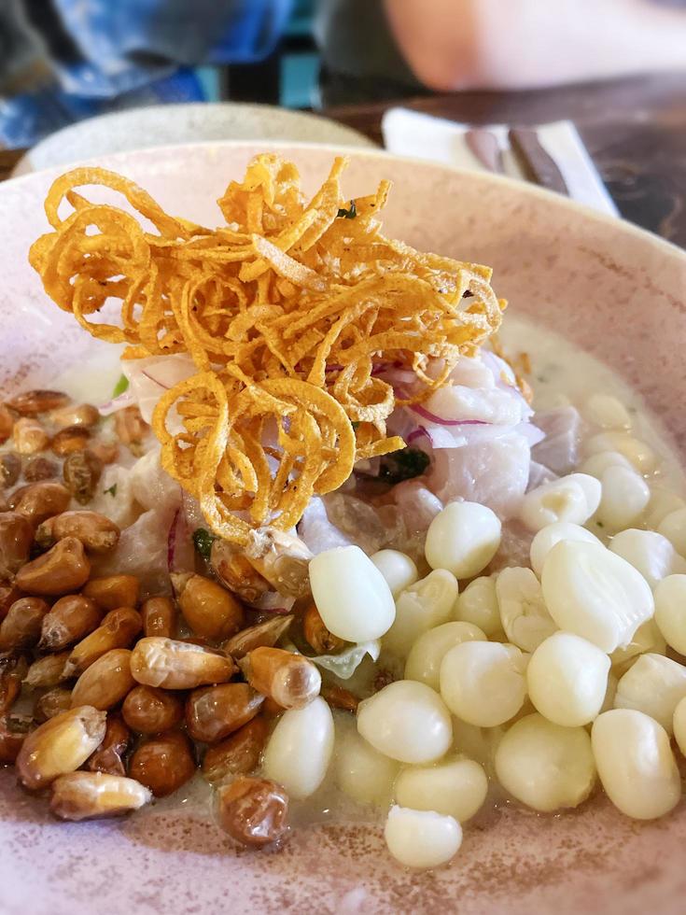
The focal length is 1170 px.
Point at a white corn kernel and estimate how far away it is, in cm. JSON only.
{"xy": [595, 594], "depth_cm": 19.4}
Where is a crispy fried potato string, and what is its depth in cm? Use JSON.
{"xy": [265, 326], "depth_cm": 20.8}
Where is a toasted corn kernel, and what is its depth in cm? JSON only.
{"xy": [178, 664], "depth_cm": 19.4}
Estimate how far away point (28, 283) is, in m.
0.270
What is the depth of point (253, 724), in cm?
19.6
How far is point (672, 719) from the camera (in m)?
0.190
